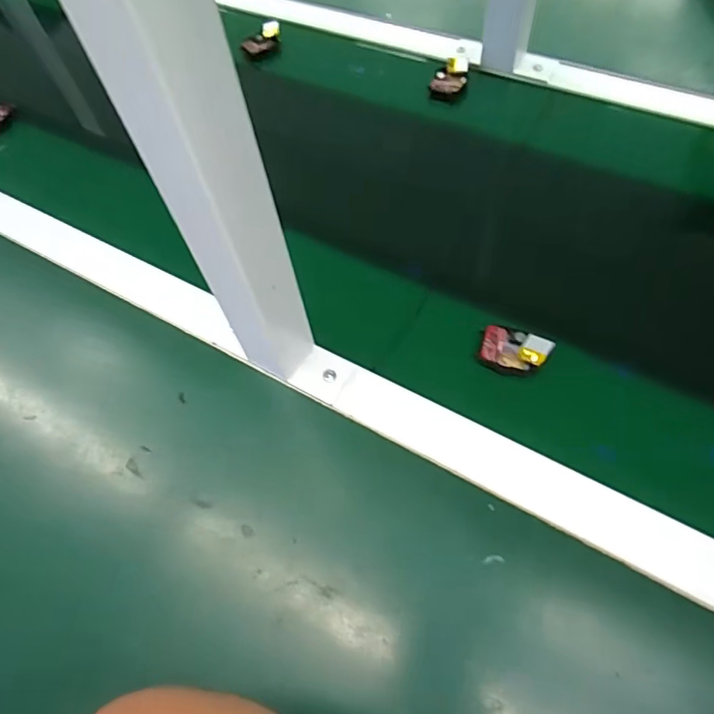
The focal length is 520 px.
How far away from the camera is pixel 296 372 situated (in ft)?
1.33

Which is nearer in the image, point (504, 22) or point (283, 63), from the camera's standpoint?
point (504, 22)

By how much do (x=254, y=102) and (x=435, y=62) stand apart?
22.4 centimetres

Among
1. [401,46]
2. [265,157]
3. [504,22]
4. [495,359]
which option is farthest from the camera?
[265,157]

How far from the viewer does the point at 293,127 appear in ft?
2.17

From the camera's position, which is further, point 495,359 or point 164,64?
point 495,359

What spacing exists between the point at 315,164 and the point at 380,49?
0.15 metres

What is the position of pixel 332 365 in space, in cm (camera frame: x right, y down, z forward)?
(-1.9, 0.7, 40.9)

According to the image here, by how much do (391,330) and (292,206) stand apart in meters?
0.36

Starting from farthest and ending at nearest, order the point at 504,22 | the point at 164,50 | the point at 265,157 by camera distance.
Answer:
the point at 265,157 > the point at 504,22 > the point at 164,50

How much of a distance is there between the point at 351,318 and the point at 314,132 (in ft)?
1.13

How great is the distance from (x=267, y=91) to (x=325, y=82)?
0.238 ft

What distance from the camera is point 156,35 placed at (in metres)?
0.19

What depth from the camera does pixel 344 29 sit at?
63.6cm

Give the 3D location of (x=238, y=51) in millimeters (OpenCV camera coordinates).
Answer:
(-145, -373, 639)

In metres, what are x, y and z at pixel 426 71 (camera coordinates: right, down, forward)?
(0.081, -0.333, 0.611)

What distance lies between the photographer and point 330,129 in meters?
0.66

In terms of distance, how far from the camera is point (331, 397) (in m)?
0.40

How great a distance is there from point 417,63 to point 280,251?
0.42 m

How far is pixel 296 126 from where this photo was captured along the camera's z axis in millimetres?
660

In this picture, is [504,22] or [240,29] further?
[240,29]

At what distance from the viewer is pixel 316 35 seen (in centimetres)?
64.4

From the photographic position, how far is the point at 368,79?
2.062 ft
